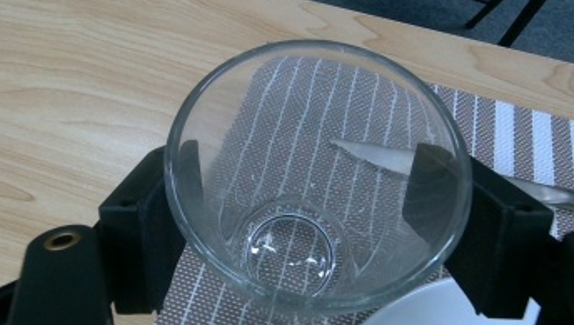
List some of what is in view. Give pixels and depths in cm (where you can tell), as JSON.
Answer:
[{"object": "knife", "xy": [566, 195], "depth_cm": 20.6}, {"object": "clear drinking glass", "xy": [316, 175]}]

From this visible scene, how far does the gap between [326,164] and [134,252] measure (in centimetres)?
7.5

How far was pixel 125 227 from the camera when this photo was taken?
0.069 m

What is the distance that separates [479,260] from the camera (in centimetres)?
8.0

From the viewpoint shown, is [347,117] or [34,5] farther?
[34,5]

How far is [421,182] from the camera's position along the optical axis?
92 mm

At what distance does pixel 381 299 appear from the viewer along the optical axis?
2.53 inches

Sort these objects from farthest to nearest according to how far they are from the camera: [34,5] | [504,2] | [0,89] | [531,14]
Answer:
[504,2] → [531,14] → [34,5] → [0,89]

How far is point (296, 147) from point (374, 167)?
0.026 meters

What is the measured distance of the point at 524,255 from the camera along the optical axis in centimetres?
7.4

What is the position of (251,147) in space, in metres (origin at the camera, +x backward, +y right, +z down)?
(-0.115, -0.011, -0.005)

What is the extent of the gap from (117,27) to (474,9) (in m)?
1.098

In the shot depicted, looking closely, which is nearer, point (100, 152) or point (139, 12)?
point (100, 152)

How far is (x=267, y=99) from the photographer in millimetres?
95

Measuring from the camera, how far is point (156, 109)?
0.704 ft

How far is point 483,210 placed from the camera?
79mm

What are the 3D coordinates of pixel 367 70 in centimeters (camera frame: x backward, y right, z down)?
(-8.8, 1.9, -2.2)

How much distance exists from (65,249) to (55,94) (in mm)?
191
